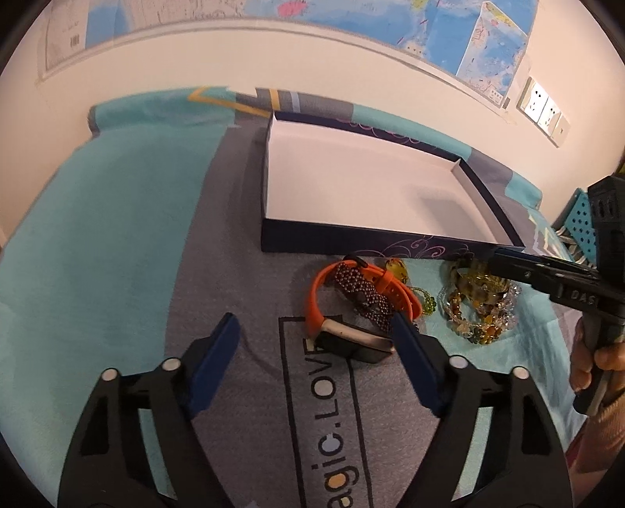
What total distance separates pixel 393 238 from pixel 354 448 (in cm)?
13.6

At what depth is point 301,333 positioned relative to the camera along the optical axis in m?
0.13

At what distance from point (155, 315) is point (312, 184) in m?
0.17

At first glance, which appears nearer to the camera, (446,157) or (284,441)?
(284,441)

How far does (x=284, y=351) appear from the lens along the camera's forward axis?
123mm

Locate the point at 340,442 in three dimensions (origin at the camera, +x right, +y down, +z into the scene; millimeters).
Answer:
(13, 99, 95)

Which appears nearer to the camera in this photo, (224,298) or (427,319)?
(224,298)

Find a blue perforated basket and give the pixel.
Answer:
(578, 219)

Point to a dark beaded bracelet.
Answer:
(361,295)

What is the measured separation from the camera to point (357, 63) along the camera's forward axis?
26.5 centimetres

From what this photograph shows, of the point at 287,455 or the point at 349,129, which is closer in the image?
the point at 287,455

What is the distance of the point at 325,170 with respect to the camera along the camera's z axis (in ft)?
0.78

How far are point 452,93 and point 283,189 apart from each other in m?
0.35

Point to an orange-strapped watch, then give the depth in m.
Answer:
(344, 313), 0.146 m

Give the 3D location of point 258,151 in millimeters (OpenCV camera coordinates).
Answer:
(-61, -109, 239)

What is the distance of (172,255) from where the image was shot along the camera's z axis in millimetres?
142

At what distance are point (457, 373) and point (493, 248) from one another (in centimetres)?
19.1

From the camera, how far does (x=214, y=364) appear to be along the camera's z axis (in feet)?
0.25

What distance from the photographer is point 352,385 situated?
4.64 inches

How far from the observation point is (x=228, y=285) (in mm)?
140
